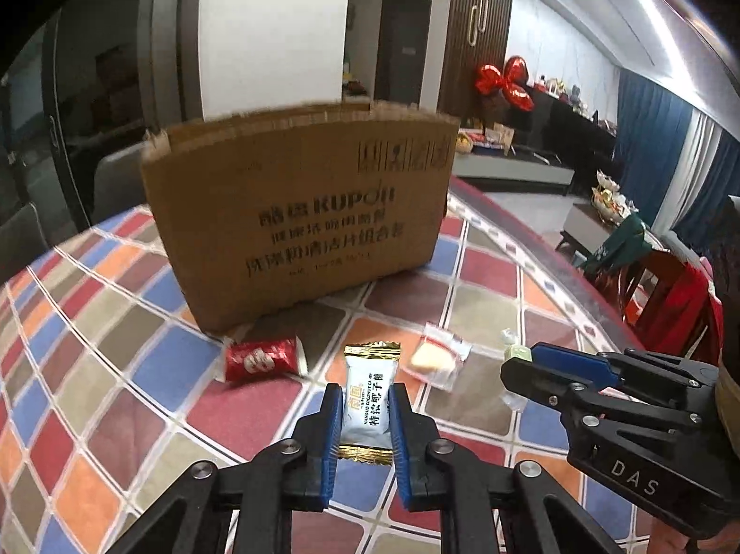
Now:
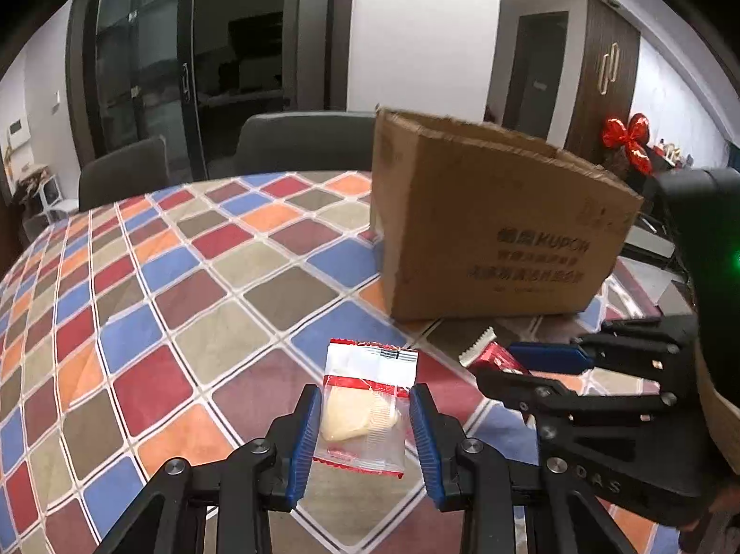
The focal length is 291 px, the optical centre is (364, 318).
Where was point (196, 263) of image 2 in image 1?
[64, 326]
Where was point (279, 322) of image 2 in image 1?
[121, 363]
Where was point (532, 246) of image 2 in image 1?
[311, 217]
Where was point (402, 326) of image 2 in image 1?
[220, 336]
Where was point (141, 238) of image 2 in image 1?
[26, 314]
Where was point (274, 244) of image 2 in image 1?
[117, 288]
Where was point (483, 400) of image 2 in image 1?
[302, 391]
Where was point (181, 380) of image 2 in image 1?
[66, 437]
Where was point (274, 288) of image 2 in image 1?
[117, 332]
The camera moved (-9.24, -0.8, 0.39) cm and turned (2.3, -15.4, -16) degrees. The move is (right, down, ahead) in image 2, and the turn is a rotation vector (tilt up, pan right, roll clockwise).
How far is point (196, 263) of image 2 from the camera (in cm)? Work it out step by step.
Same point in image 1: (64, 326)
Lens distortion: too large to triangulate
Estimated depth ≈ 29.0 cm
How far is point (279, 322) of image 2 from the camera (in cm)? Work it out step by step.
Same point in image 1: (121, 363)
Lens distortion: too large to triangulate
Estimated depth ≈ 23.7 cm
